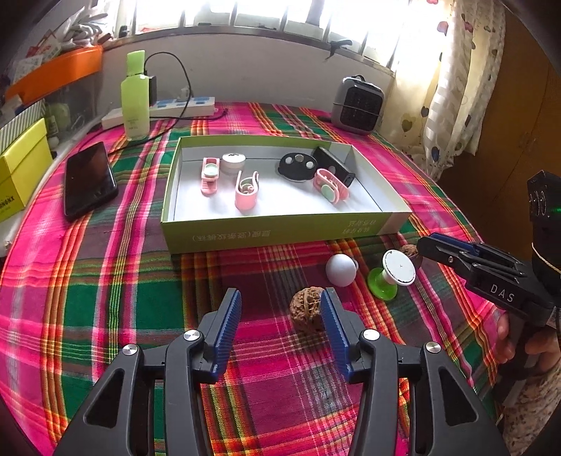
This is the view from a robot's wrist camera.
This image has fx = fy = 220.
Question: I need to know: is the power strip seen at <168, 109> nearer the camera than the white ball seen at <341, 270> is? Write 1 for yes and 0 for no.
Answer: 0

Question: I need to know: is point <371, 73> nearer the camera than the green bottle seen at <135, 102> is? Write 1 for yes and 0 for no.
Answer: 0

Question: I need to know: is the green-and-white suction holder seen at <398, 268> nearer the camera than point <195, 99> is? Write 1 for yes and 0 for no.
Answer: 1

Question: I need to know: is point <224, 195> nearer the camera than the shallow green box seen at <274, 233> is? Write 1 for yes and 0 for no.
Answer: 0

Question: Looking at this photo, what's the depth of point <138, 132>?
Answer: 10.4 in

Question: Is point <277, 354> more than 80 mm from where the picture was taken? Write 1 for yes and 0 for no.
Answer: 1

